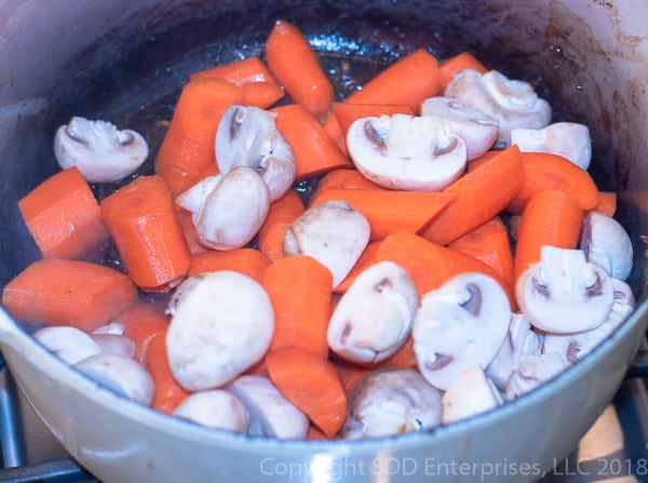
Q: longest dimension the chopped carrot at pixel column 390, row 208
(Unit: millimetres) Tell me briefly.
A: Best guess, 48 mm.
Q: What's the real length of the white mushroom at pixel column 406, row 151, longest dimension (millimetres)? Tell me briefly.
A: Probably 45 mm.
Q: Distance of the white mushroom at pixel column 406, row 151 relative to the chopped carrot at pixel column 390, row 208 (millimetres)? Tell me briefly.
A: Estimated: 24 mm.
